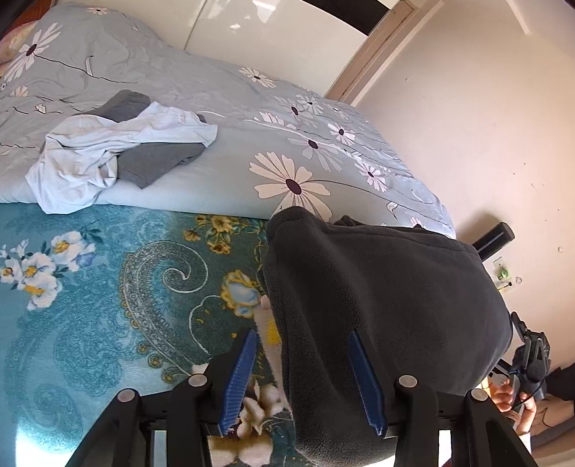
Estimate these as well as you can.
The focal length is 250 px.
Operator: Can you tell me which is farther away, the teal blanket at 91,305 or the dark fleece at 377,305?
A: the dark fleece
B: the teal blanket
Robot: B
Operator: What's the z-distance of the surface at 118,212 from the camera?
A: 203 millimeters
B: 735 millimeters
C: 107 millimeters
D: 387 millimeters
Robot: D
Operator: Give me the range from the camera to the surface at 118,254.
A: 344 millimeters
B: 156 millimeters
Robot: A
